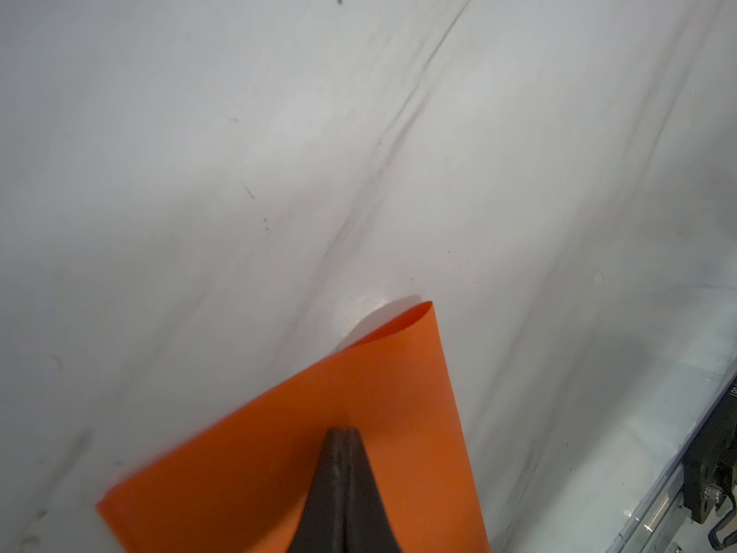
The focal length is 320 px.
1. depth of the surface at [299, 511]
1. 10 cm 2. 3 cm 3. 19 cm 4. 5 cm
1. 10 cm
2. Which of these is closer to the viewer: the surface at [467, 417] or the surface at [587, 489]?
1. the surface at [467, 417] 2. the surface at [587, 489]
1. the surface at [467, 417]
3. Which is the closer of the two, the surface at [620, 501] or the surface at [293, 192]?
1. the surface at [620, 501] 2. the surface at [293, 192]
2. the surface at [293, 192]
4. So how far is the surface at [299, 511] from the surface at [587, 489]?
1. 3 cm 2. 5 cm 3. 9 cm 4. 18 cm
4. 18 cm
